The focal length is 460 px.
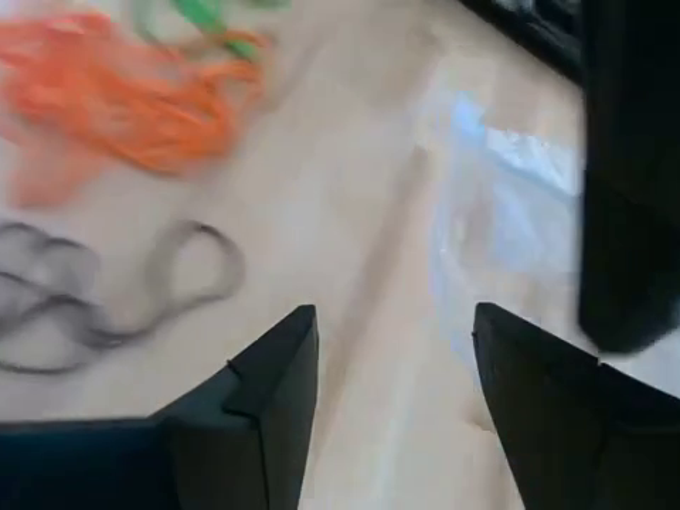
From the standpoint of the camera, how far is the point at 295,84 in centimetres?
29.4

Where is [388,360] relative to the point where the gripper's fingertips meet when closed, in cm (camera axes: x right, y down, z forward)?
(1.2, 4.0, 14.5)

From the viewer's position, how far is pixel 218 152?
0.259 metres

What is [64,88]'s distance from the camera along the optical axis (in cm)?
23.0

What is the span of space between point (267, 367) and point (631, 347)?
75 mm

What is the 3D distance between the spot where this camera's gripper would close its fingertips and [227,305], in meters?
0.144

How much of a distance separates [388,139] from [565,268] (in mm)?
156

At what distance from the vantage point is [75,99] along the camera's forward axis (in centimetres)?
23.1

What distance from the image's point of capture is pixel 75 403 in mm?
199

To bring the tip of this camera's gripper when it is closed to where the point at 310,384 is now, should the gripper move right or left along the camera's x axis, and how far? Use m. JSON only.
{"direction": "left", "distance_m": 0.021}

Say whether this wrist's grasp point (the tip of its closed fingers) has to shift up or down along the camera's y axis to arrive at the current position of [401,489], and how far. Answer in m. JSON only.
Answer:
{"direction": "down", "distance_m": 0.101}

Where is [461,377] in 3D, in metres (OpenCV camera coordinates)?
(0.070, 0.071, 0.265)

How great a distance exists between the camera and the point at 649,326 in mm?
89

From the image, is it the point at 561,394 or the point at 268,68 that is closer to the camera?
the point at 561,394

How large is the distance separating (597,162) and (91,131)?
232mm

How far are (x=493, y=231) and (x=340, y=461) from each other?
0.582 ft

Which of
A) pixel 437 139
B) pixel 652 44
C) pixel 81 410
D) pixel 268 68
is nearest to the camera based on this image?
pixel 652 44

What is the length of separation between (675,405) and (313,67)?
0.944 ft

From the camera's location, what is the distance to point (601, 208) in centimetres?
8.7

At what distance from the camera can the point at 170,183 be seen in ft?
0.804

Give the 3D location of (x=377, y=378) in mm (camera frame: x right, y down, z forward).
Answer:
(20, 67, 248)

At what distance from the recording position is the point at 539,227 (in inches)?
12.84

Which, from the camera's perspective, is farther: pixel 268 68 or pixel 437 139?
pixel 437 139

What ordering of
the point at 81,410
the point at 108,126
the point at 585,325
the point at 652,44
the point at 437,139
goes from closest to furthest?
the point at 652,44 < the point at 585,325 < the point at 81,410 < the point at 108,126 < the point at 437,139

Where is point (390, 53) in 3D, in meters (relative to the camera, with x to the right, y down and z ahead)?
(0.037, -0.147, 0.333)

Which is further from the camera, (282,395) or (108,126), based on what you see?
(108,126)

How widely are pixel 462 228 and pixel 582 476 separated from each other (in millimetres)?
246
